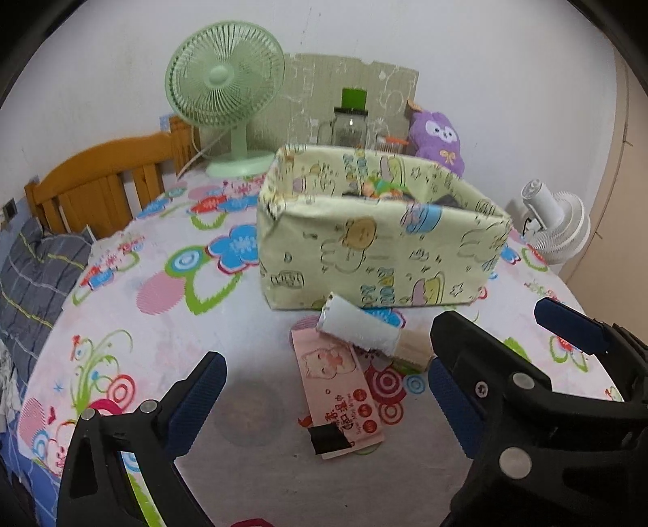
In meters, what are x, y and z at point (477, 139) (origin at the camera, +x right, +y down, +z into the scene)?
(0.449, -0.429, 0.552)

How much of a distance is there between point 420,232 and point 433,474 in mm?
157

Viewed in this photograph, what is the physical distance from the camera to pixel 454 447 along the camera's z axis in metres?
0.121

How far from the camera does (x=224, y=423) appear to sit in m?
0.128

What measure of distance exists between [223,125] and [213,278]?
32.1 centimetres

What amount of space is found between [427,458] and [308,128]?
2.180ft

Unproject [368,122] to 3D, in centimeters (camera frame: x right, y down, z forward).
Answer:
(10.8, -41.2, 53.6)

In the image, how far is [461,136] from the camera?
0.550m

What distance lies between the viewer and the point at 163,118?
0.447 meters

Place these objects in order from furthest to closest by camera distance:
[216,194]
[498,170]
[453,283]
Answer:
[498,170], [216,194], [453,283]

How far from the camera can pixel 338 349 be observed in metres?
0.167

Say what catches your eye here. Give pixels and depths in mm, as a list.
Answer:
- white wrapped roll (357, 326): 165 mm
- green desk fan (222, 81): 275 mm
- pale yellow fabric box (376, 251): 160 mm
- green lid (354, 99): 396 mm
- pink tissue packet (340, 389): 144 mm

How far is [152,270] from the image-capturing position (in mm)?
223

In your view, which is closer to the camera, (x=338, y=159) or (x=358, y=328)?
(x=358, y=328)

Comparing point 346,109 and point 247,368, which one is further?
point 346,109

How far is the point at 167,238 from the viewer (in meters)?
0.269

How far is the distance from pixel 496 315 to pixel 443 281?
0.088 meters

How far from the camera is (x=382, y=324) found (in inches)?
6.93
